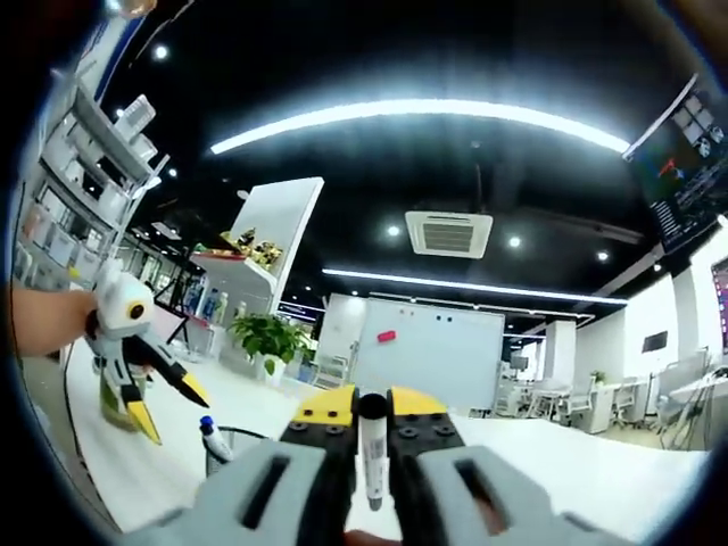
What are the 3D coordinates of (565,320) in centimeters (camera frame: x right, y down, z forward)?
(515.9, 128.7, 497.2)

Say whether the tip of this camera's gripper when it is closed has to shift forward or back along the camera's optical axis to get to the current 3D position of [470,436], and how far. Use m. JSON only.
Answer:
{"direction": "forward", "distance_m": 0.495}

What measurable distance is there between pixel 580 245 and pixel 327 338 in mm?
5323

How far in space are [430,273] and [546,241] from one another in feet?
7.34

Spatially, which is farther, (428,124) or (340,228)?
(340,228)

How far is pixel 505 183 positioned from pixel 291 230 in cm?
237.7

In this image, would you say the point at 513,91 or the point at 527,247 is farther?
the point at 527,247

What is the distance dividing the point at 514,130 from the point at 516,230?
5.068 ft

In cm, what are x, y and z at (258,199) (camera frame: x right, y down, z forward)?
(-93.9, -58.4, 168.0)

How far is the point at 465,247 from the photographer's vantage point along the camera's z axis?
2832mm

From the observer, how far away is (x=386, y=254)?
4.24 m

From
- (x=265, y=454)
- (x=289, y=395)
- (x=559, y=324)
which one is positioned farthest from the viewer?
(x=559, y=324)

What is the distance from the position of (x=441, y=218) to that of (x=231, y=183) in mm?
3305

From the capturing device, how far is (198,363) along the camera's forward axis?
0.71 meters

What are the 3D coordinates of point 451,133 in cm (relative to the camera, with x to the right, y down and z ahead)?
(75.5, -142.4, 207.1)

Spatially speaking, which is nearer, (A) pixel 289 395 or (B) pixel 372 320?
(A) pixel 289 395

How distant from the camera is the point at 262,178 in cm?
307.5

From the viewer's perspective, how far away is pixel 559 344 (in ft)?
15.42

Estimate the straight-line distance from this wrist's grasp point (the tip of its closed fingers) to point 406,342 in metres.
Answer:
1.34

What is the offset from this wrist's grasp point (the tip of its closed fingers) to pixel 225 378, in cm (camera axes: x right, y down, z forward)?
(-57.3, 33.5, 57.2)

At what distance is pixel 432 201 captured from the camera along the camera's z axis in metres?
2.94

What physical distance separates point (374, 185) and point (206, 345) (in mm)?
2642

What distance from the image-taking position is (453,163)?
2.38 meters

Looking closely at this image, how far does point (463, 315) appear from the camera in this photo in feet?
4.54

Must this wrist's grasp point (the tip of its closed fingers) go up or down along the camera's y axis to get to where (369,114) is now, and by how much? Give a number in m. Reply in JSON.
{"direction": "up", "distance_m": 1.287}

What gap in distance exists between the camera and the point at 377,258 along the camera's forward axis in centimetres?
440.4

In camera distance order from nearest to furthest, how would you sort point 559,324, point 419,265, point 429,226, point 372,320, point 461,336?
point 461,336 < point 372,320 < point 429,226 < point 419,265 < point 559,324
